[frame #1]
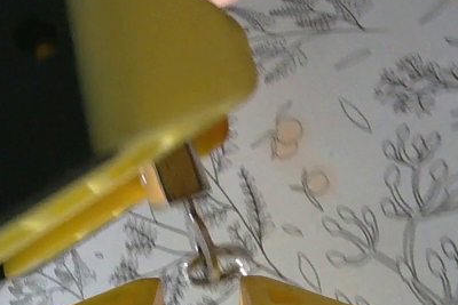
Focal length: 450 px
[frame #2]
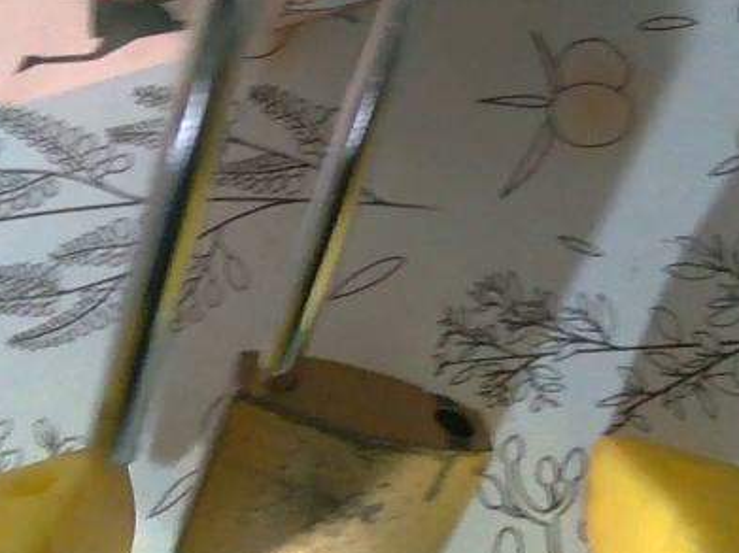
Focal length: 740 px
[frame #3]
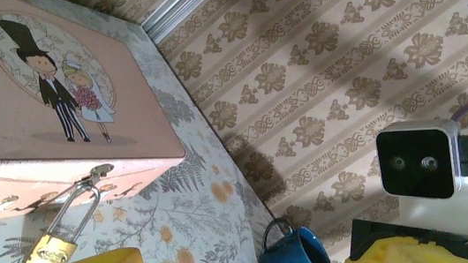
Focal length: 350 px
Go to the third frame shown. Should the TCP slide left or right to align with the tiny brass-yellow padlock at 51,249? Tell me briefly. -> Relative to the gripper, the tiny brass-yellow padlock at 51,249 is on the left.
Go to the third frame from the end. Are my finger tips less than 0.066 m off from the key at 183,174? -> yes
